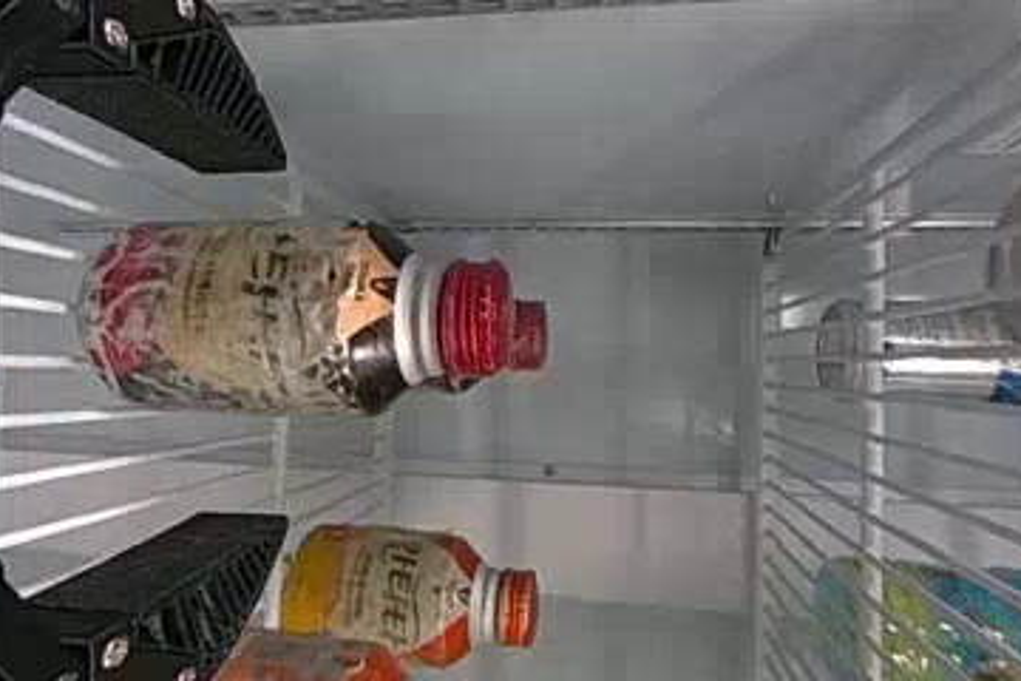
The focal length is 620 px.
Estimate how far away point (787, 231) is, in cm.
40.5
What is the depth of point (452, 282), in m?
0.185
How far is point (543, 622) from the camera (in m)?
0.454
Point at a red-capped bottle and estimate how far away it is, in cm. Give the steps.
Location: (270, 319)
Endpoints: (80, 317), (514, 317)
Size in the image = 514 - 80 = 434 px
Physical size ~ 13.2 cm
Distance from the camera = focal length * physical size / size in the image = 620 * 13.2 / 434 = 18.9 cm
